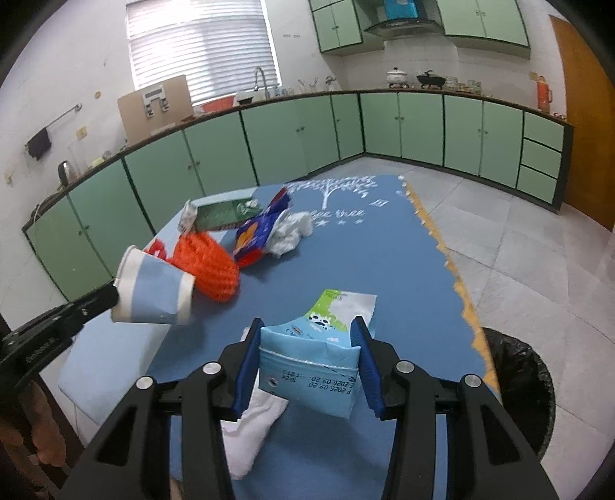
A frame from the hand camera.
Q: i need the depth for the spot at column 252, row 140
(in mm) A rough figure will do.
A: 1564 millimeters.
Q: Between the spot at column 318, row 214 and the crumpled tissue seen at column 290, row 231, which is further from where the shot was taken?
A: The spot at column 318, row 214.
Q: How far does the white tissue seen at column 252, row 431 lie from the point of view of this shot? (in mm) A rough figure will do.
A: 127 millimeters.
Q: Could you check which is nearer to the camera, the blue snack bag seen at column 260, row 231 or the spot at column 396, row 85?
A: The blue snack bag seen at column 260, row 231.
